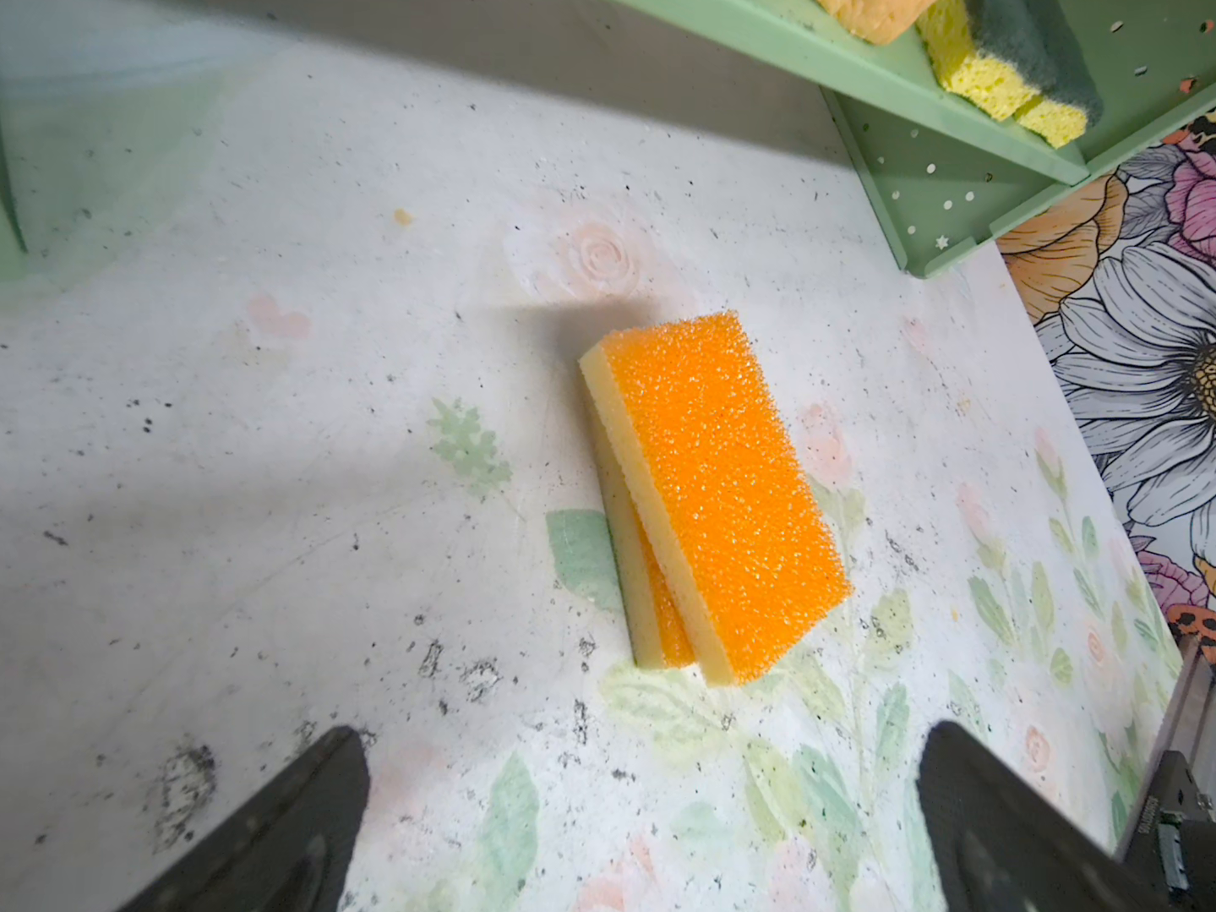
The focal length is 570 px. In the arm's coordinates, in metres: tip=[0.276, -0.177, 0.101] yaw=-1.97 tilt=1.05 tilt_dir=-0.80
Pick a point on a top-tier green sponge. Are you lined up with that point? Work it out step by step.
Top-tier green sponge: pixel (1002, 47)
Going straight down, the gripper lands at: (458, 755)
Error right in the image ≈ 0.114 m
Error up in the image ≈ 0.208 m
Image right, in the arm's axes = (cos(yaw), sin(yaw)) = (cos(-1.97), sin(-1.97)) = (-0.389, -0.921)
Image up, in the arm's axes = (-sin(yaw), cos(yaw)) = (0.921, -0.389)
Move = error right · image right + error up · image up = 0.114 · (-0.389, -0.921) + 0.208 · (0.921, -0.389) = (0.147, -0.186) m
Target = tip + move = (0.276, -0.177) + (0.147, -0.186) = (0.423, -0.363) m
Length of the move = √(0.147² + (-0.186)²) = 0.237 m
Lined up (within 0.02 m)? 0.237 ≥ 0.02, so no
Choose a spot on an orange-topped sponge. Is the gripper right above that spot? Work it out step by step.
Orange-topped sponge: pixel (744, 548)
Going straight down, the gripper lands at: (458, 755)
Error right in the image ≈ 0.075 m
Error up in the image ≈ 0.059 m
Image right, in the arm's axes = (cos(yaw), sin(yaw)) = (cos(-1.97), sin(-1.97)) = (-0.389, -0.921)
Image up, in the arm's axes = (-sin(yaw), cos(yaw)) = (0.921, -0.389)
Move = error right · image right + error up · image up = 0.075 · (-0.389, -0.921) + 0.059 · (0.921, -0.389) = (0.025, -0.092) m
Target = tip + move = (0.276, -0.177) + (0.025, -0.092) = (0.301, -0.269) m
Length of the move = √(0.025² + (-0.092)²) = 0.095 m
Lined up (within 0.02 m)? 0.095 ≥ 0.02, so no
